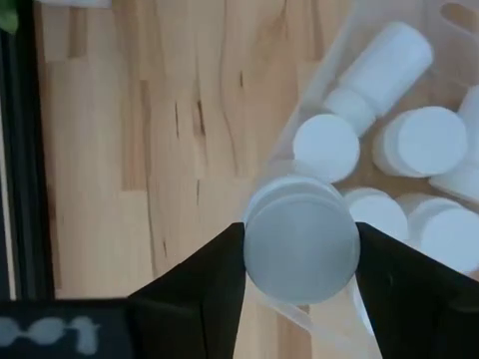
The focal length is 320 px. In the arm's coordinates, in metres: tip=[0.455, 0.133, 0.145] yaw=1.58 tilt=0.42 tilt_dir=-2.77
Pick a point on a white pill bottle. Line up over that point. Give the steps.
White pill bottle: at (300, 248)
Spot straight below the gripper: (303, 239)
Offset right in the picture ≈ 0.000 m
Offset up in the picture ≈ -0.001 m
Picture right, in the arm's axes = (cos(yaw), sin(yaw)) = (cos(1.58), sin(1.58)) = (-0.009, 1.000)
Picture up, in the arm's axes = (-sin(yaw), cos(yaw)) = (-1.000, -0.009)
Move = offset right * picture right + offset up * picture up = 0.000 * (-0.009, 1.000) + (-0.001) * (-1.000, -0.009) = (0.001, 0.000) m
Goal = tip + move = (0.455, 0.133) + (0.001, 0.000) = (0.456, 0.133) m
Distance to move = sqrt(0.001^2 + 0.000^2) = 0.001 m
Lined up already (within 0.02 m)? 0.001 < 0.02, so yes
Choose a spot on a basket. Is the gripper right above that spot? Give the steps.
Basket: at (437, 23)
Spot straight below the gripper: (303, 239)
Offset right in the picture ≈ 0.089 m
Offset up in the picture ≈ 0.142 m
Picture right, in the arm's axes = (cos(yaw), sin(yaw)) = (cos(1.58), sin(1.58)) = (-0.009, 1.000)
Picture up, in the arm's axes = (-sin(yaw), cos(yaw)) = (-1.000, -0.009)
Move = offset right * picture right + offset up * picture up = 0.089 * (-0.009, 1.000) + 0.142 * (-1.000, -0.009) = (-0.143, 0.088) m
Goal = tip + move = (0.455, 0.133) + (-0.143, 0.088) = (0.312, 0.221) m
Distance to move = sqrt((-0.143)^2 + 0.088^2) = 0.168 m
Lined up (within 0.02 m)? 0.168 >= 0.02, so no
